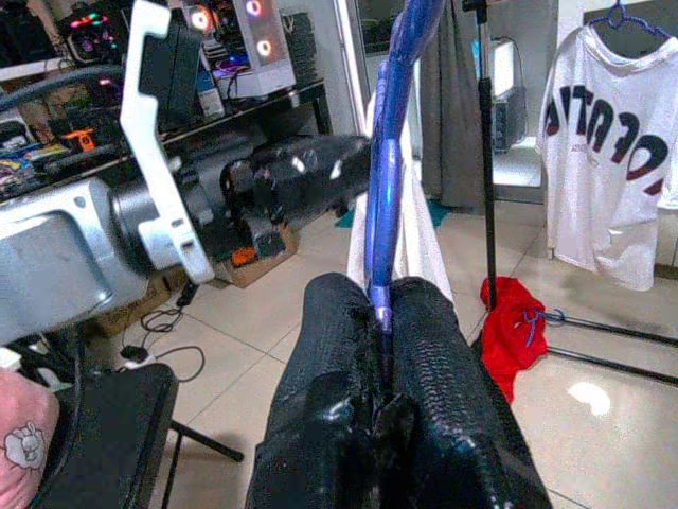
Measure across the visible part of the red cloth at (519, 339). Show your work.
True size ≈ 15.4 cm
Edges: (482, 338), (544, 341)
Size in pixels = √((544 − 482)² + (341 − 338)²) = 62 px
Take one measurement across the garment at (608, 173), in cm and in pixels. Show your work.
True size ≈ 44.4 cm
Edges: (608, 49), (608, 276)
Size in pixels = 276 − 49 = 227 px
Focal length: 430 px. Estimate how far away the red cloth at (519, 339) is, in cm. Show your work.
Depth = focal length × true size / size in pixels = 430 × 15.4 / 62 = 106.8 cm
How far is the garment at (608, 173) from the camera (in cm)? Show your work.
Depth = focal length × true size / size in pixels = 430 × 44.4 / 227 = 84.1 cm
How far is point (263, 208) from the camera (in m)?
0.181
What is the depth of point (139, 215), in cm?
17.7
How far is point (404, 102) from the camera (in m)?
0.085
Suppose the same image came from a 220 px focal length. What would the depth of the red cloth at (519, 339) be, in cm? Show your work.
Depth = focal length × true size / size in pixels = 220 × 15.4 / 62 = 54.6 cm
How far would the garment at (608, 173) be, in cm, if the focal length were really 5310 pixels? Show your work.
Depth = focal length × true size / size in pixels = 5310 × 44.4 / 227 = 1038.6 cm
